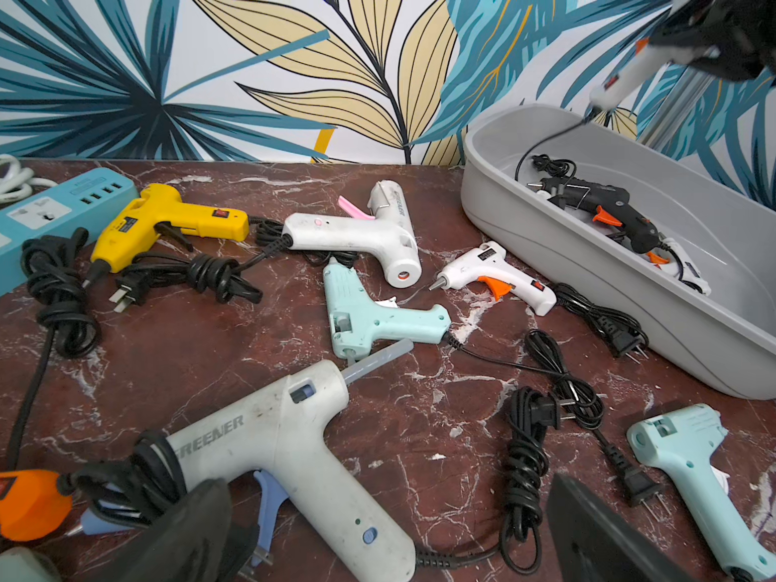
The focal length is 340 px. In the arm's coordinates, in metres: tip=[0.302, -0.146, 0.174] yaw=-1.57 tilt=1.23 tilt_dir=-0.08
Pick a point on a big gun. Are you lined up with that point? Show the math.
Big gun: at (282, 443)
Spot straight below the gripper: (329, 572)
Gap right in the picture ≈ -0.041 m
Gap up in the picture ≈ 0.059 m
Picture right, in the arm's axes = (cos(yaw), sin(yaw)) = (cos(-1.57), sin(-1.57)) = (0.001, -1.000)
Picture up, in the arm's axes = (-sin(yaw), cos(yaw)) = (1.000, 0.001)
Move = gap right * picture right + gap up * picture up = -0.041 * (0.001, -1.000) + 0.059 * (1.000, 0.001) = (0.059, 0.041) m
Goal = tip + move = (0.302, -0.146) + (0.059, 0.041) = (0.361, -0.105) m
Length of the move = sqrt(0.059^2 + 0.041^2) = 0.072 m
Lined up (within 0.02 m)? 0.072 >= 0.02, so no
